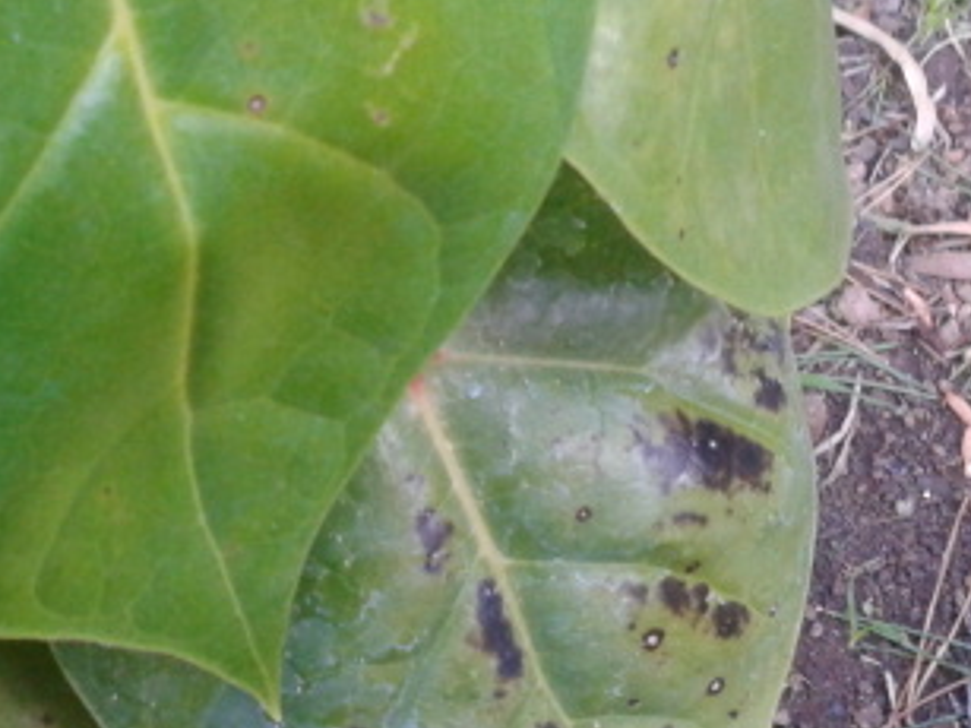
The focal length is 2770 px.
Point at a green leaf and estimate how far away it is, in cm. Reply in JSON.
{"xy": [526, 618], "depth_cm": 43.8}
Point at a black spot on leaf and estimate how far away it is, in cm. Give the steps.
Pixel: (706, 457)
Endpoints: (643, 444), (773, 470)
Apparent size = sqrt((773 - 643)^2 + (470 - 444)^2) = 133 px
True size: about 2.1 cm
Depth = focal length * true size / apparent size = 2770 * 2.1 / 133 = 43.7 cm
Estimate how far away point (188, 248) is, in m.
0.313
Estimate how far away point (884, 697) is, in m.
0.615
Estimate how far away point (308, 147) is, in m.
0.313
